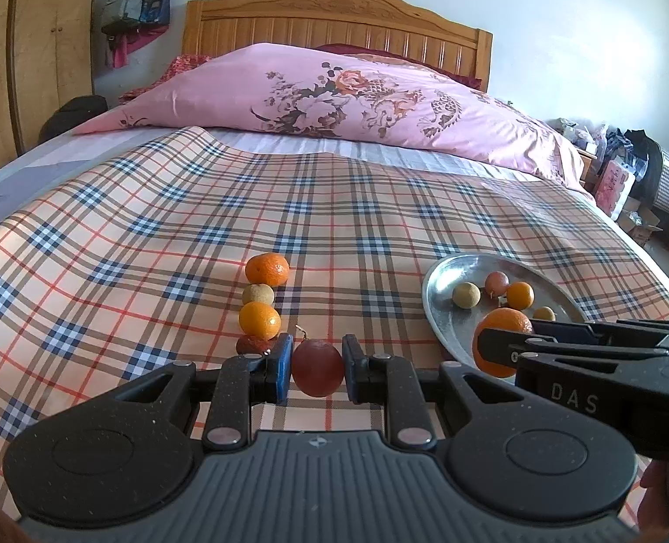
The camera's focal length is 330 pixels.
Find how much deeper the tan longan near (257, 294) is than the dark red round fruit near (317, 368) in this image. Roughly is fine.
Looks like 0.16m.
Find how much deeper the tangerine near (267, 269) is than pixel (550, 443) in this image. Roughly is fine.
Looks like 0.26m.
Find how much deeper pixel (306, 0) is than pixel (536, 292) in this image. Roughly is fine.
Looks like 1.11m.
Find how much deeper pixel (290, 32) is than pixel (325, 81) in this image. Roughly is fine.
Looks like 0.81m.
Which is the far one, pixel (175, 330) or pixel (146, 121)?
That's pixel (146, 121).
